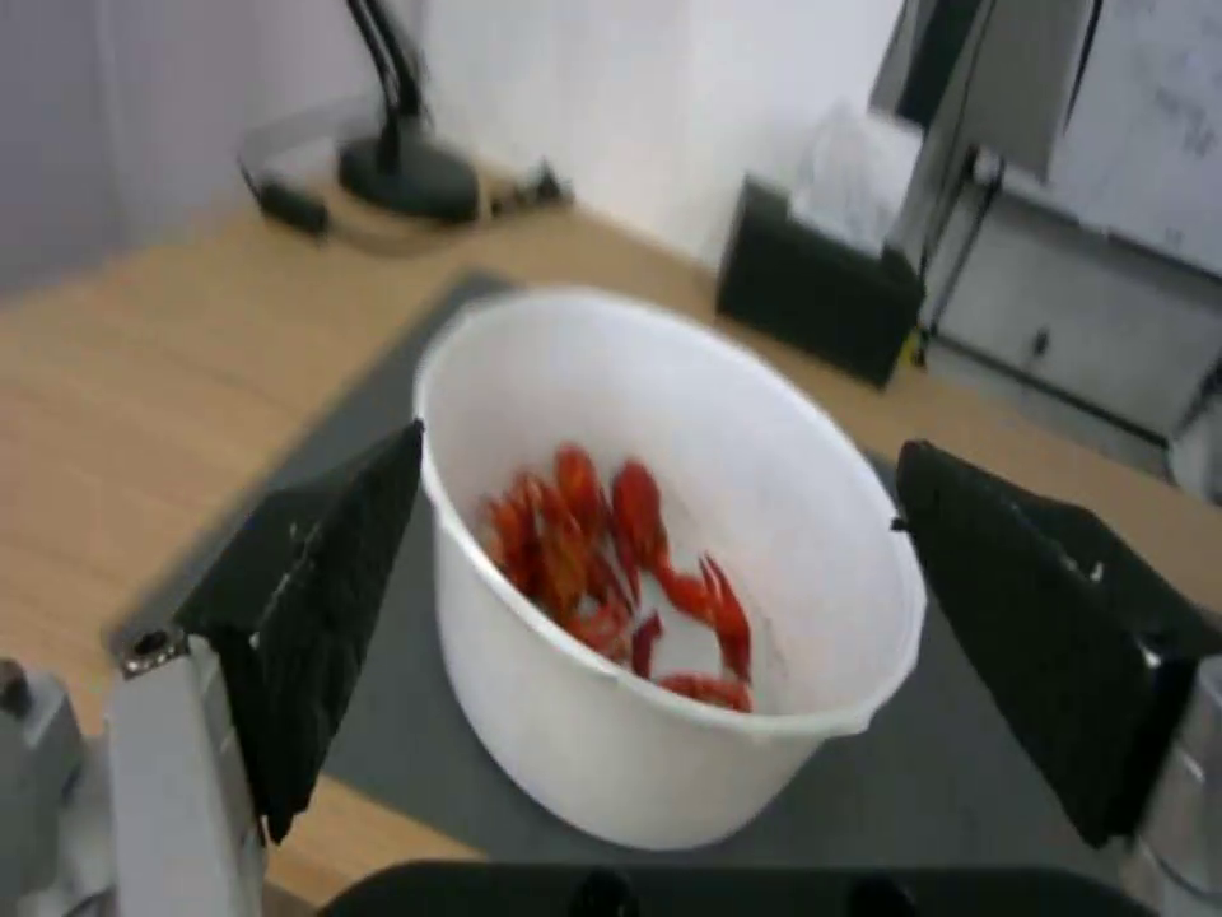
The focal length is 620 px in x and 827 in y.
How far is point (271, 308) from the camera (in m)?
0.423
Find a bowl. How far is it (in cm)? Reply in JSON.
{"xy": [598, 726], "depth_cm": 21.1}
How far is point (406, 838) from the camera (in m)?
0.236
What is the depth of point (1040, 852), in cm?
32.5
